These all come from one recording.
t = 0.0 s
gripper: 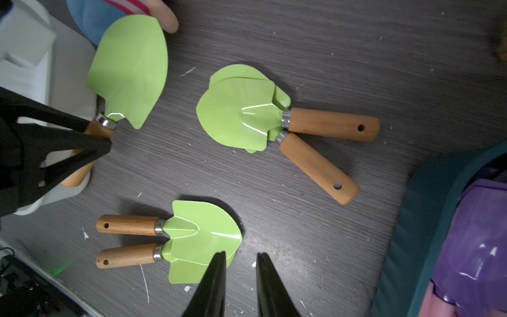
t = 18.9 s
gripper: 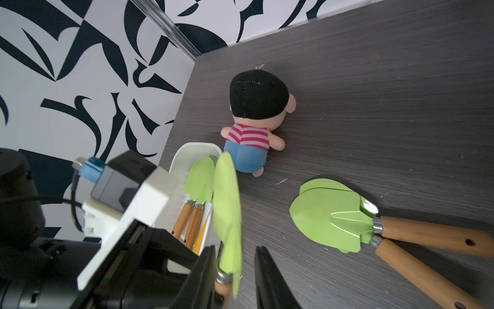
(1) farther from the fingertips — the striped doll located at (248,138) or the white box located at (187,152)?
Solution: the white box
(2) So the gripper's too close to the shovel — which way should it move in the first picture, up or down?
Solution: down
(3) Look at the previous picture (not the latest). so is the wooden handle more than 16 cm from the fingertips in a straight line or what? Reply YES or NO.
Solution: NO
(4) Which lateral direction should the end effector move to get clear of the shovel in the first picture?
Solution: right
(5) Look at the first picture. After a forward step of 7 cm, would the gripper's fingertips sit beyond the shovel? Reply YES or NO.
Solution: NO
